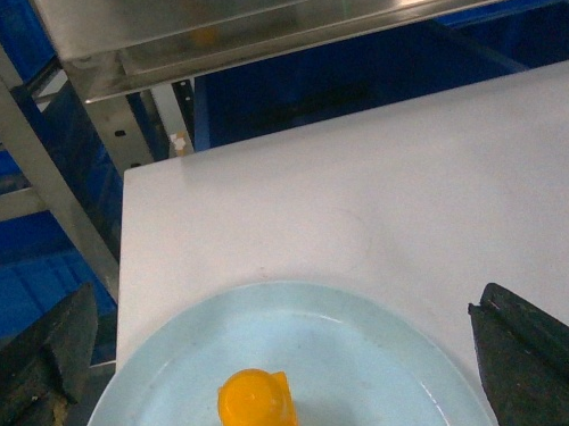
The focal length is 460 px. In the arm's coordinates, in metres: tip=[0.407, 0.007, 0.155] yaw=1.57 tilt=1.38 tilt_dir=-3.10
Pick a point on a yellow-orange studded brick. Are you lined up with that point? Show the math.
Yellow-orange studded brick: pixel (260, 420)
Spot straight below the gripper: below the image
Offset right in the image ≈ -0.020 m
Offset up in the image ≈ 0.012 m
Image right, in the arm's axes = (cos(yaw), sin(yaw)) = (cos(1.57), sin(1.57)) = (0.001, 1.000)
Image up, in the arm's axes = (-sin(yaw), cos(yaw)) = (-1.000, 0.001)
Move = offset right * image right + offset up * image up = -0.020 * (0.001, 1.000) + 0.012 * (-1.000, 0.001) = (-0.012, -0.020) m
New position = tip + move = (0.407, 0.007) + (-0.012, -0.020) = (0.395, -0.013) m
Distance to move = sqrt((-0.012)^2 + (-0.020)^2) = 0.023 m
Lined up (within 0.02 m)? 0.023 >= 0.02, so no
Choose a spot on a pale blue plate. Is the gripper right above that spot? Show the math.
Pale blue plate: pixel (380, 376)
Spot straight below the gripper: below the image
Offset right in the image ≈ 0.032 m
Offset up in the image ≈ 0.050 m
Image right, in the arm's axes = (cos(yaw), sin(yaw)) = (cos(1.57), sin(1.57)) = (0.001, 1.000)
Image up, in the arm's axes = (-sin(yaw), cos(yaw)) = (-1.000, 0.001)
Move = offset right * image right + offset up * image up = 0.032 * (0.001, 1.000) + 0.050 * (-1.000, 0.001) = (-0.050, 0.032) m
New position = tip + move = (0.407, 0.007) + (-0.050, 0.032) = (0.357, 0.039) m
Distance to move = sqrt((-0.050)^2 + 0.032^2) = 0.059 m
Lined up (within 0.02 m)? 0.059 >= 0.02, so no
